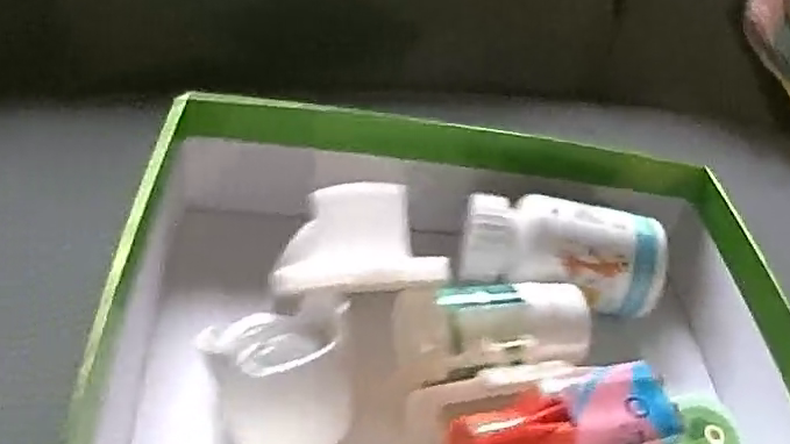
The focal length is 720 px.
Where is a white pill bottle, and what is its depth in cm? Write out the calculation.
Location: (611, 251)
Opposite edges: (461, 233), (666, 272)
Apparent span = √((666 - 461)² + (272 - 233)²) = 209 px
Physical span ≈ 10.0 cm
Distance = focal length · physical span / apparent span = 720 · 10.0 / 209 = 34.4 cm
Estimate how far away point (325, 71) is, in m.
0.51
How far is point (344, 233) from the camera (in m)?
0.27
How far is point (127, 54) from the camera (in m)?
0.45
